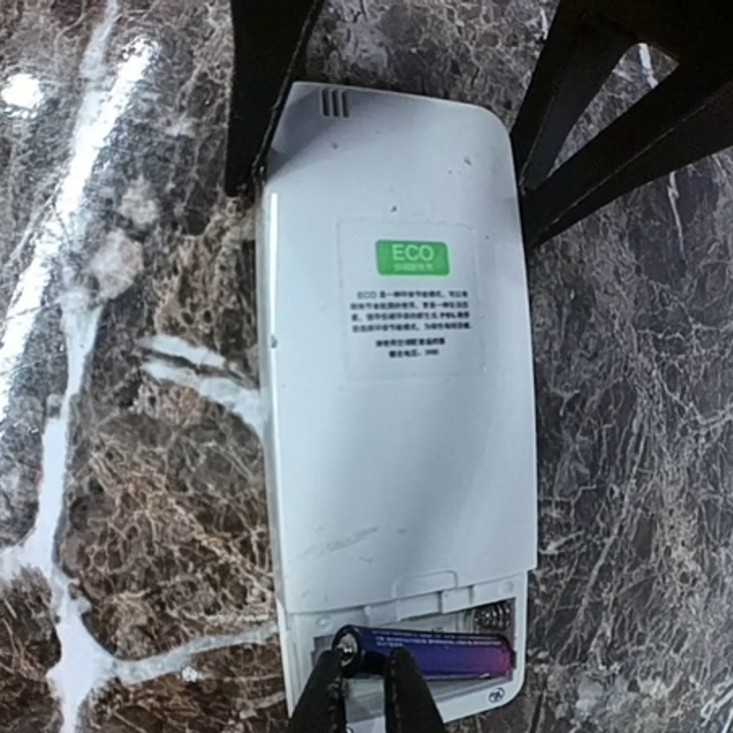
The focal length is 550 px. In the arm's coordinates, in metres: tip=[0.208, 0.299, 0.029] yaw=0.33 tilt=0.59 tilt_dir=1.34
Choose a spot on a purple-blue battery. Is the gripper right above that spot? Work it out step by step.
Purple-blue battery: pixel (449, 656)
Where the gripper would land: (365, 670)
Gap right in the picture ~ 0.018 m
Gap up in the picture ~ -0.001 m
Picture right, in the arm's axes = (cos(yaw), sin(yaw)) = (cos(0.33), sin(0.33)) = (0.946, 0.324)
Picture up, in the arm's axes = (-sin(yaw), cos(yaw)) = (-0.324, 0.946)
Move = gap right * picture right + gap up * picture up = 0.018 * (0.946, 0.324) + (-0.001) * (-0.324, 0.946) = (0.017, 0.005) m
New position = tip + move = (0.208, 0.299) + (0.017, 0.005) = (0.225, 0.304) m
Length of the move = sqrt(0.017**2 + 0.005**2) = 0.018 m
Lined up (within 0.02 m)? 0.018 < 0.02, so yes
